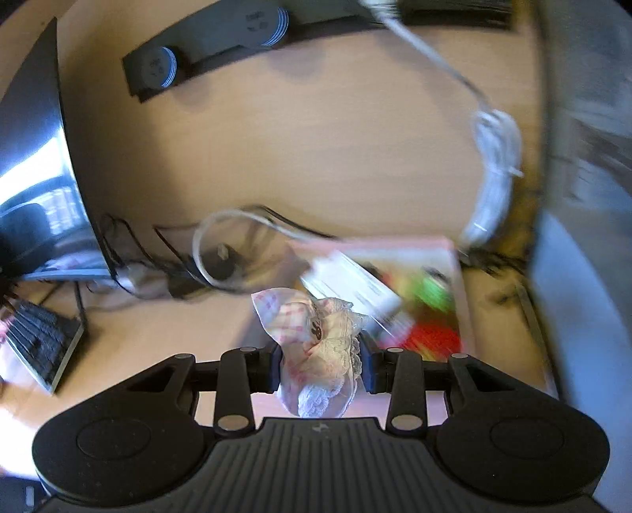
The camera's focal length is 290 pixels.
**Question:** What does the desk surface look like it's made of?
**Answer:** It looks like light-coloured wood or a wood-effect laminate.

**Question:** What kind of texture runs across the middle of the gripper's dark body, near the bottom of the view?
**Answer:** Ridged

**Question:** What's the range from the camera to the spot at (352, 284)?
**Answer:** 26.1 cm

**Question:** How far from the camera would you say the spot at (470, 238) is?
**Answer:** 31.6 cm

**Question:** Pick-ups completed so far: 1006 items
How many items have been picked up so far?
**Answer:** So far, 1006 items have been picked up.

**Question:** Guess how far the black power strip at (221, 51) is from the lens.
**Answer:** 25.8 cm

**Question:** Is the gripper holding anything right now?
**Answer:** Yes, it's holding a crumpled, pale, see-through wrapper or packet with pinkish markings between its jaws.

